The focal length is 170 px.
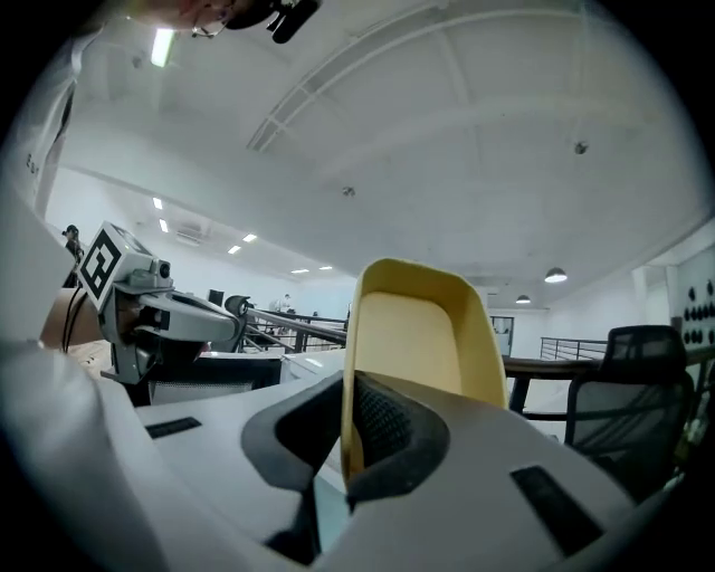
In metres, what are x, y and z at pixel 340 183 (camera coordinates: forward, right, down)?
(2.803, -0.276, -1.891)

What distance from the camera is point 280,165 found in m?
2.25

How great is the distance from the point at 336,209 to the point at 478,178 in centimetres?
262.9

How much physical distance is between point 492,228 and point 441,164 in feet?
6.71

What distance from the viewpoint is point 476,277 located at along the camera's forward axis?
205.46 inches

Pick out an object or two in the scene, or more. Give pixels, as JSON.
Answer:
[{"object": "container", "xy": [420, 334]}]

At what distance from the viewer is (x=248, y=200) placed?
2.07m

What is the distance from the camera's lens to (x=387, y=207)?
10.726 feet

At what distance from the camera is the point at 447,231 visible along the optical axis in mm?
3619

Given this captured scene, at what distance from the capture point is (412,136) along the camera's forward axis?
1809 mm

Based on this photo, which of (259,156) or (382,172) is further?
(382,172)

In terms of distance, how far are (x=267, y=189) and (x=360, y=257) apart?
7.636ft

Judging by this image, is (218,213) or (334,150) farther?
(334,150)

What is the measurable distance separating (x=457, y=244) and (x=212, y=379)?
4.90 metres

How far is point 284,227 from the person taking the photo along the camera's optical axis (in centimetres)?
255.2

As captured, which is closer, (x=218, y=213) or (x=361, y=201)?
(x=218, y=213)

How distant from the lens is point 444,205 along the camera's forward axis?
9.606 feet

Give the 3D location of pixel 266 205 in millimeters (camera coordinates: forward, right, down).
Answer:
(2275, -1364, -1263)
